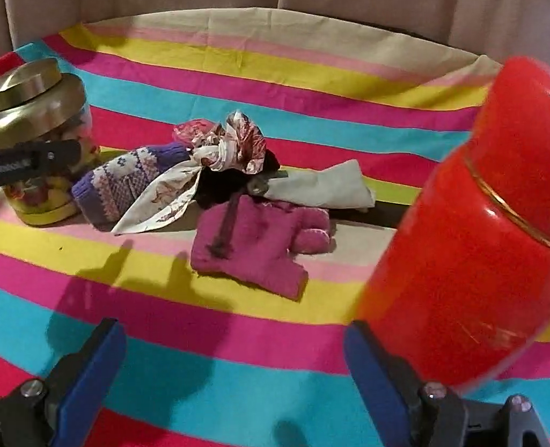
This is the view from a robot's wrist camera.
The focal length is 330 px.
Less than 100cm from the camera: is that where the point at column 268, row 132 is? Yes or no?
=> Yes
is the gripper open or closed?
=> open
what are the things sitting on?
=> a colorful striped cloth
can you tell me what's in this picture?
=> a gripper is reaching toward a small pile of cloth and knitted items, with a metallic container on the left and a big shiny red cylinder on the right.
